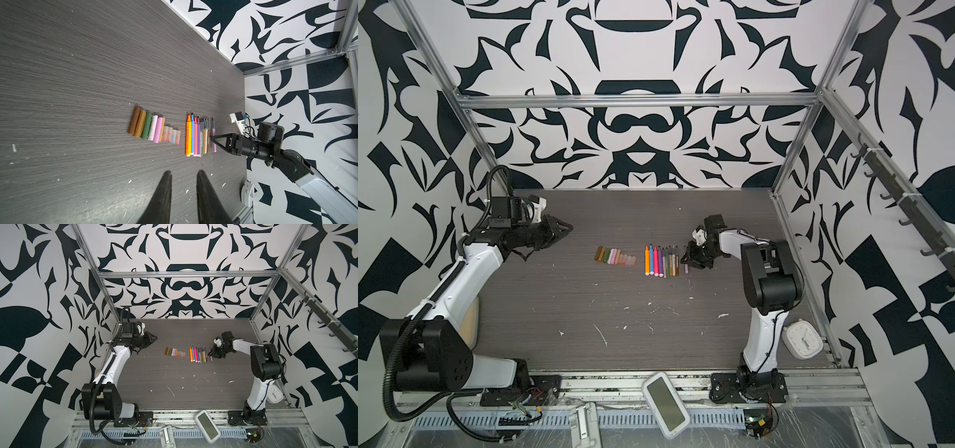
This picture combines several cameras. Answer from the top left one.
What distance is the surface at column 193, row 56 from the camera at? About 17.8 inches.
What's the 3D distance the surface at column 216, row 41 to the pen caps at column 156, row 132? ~19.3 inches
Is the surface at column 216, row 41 set back farther from the camera than the pen caps at column 156, row 132? (yes/no) yes
Please tell me the depth of the surface at column 96, row 67 as seen from the camera. Roughly 9.4 inches from the viewpoint.
